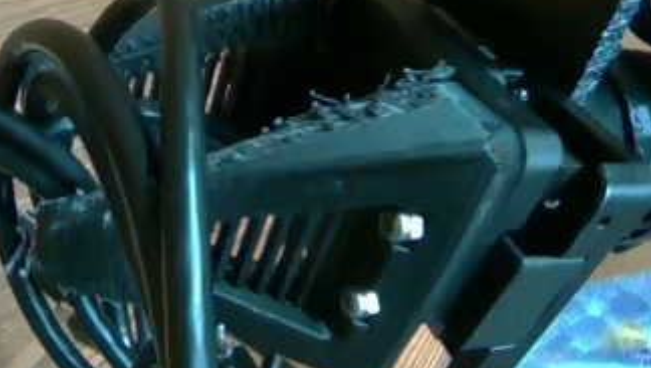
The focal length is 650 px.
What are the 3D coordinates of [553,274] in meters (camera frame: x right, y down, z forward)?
(0.043, 0.017, 0.137)

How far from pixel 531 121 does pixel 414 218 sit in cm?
2.7

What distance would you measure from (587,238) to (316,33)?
7.8 cm

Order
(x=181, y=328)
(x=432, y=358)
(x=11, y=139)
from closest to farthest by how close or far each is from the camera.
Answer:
(x=181, y=328) < (x=11, y=139) < (x=432, y=358)

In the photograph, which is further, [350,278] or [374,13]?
[374,13]

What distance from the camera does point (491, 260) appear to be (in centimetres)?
13.7

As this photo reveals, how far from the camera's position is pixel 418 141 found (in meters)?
0.115

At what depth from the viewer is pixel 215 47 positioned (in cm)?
15.6

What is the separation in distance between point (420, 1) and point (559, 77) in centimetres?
4.1

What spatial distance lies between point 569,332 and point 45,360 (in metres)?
0.819

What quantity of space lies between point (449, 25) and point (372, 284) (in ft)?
0.217

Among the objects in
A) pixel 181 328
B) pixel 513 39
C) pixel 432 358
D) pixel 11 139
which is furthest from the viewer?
pixel 432 358

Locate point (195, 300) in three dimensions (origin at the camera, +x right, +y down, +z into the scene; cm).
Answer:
(-1.5, 1.3, 7.3)

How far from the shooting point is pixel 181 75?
0.262 feet

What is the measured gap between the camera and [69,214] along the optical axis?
106 millimetres

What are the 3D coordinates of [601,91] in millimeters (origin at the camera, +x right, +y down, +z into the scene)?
(64, -22, 167)

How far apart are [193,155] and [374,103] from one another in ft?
0.175

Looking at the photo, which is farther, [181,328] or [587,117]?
[587,117]

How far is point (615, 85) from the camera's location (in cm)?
17.1

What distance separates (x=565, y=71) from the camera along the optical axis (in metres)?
0.143

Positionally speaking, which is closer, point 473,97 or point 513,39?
point 473,97

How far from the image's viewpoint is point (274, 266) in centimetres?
13.2

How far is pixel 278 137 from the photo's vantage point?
0.116 metres
